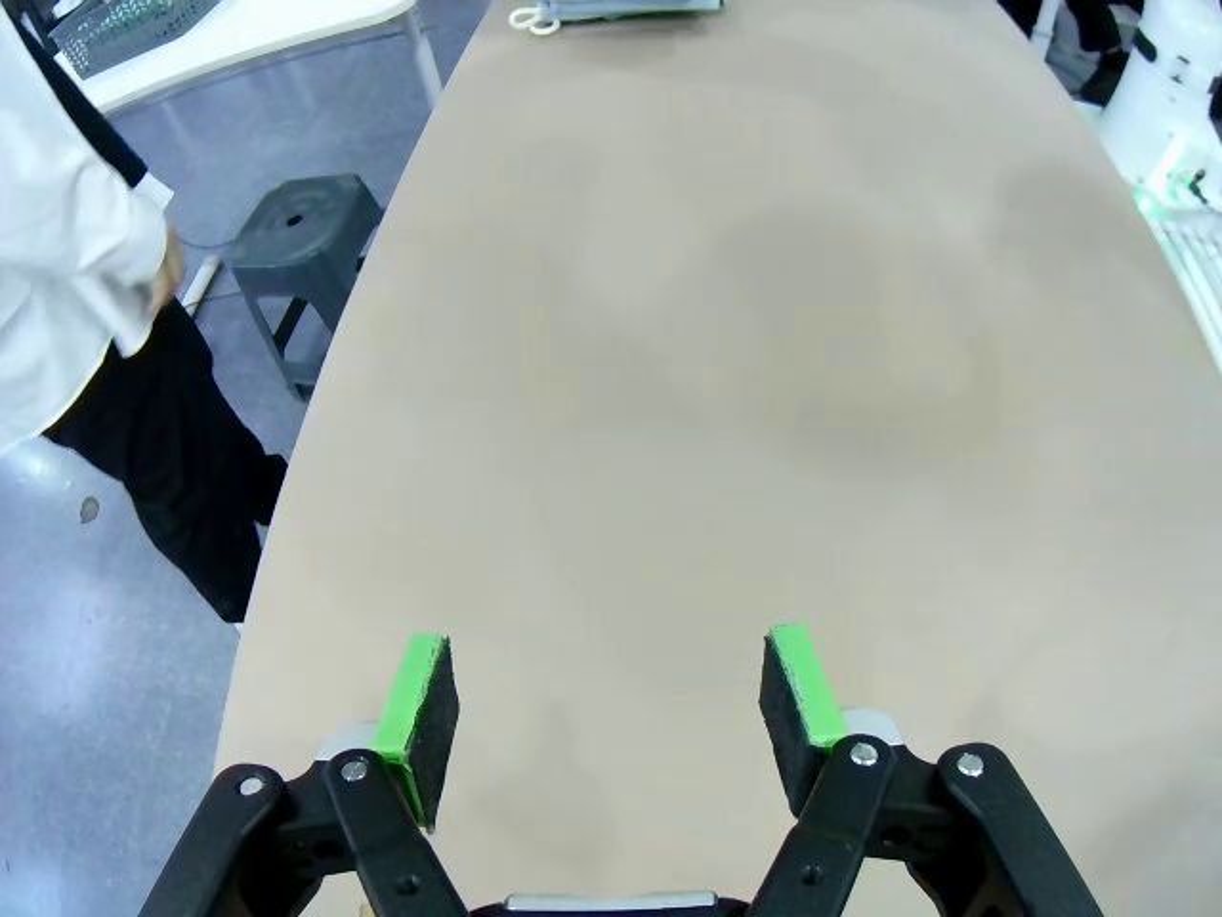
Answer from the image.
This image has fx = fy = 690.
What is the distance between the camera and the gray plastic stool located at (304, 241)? The gray plastic stool located at (304, 241) sits about 116.8 cm away.
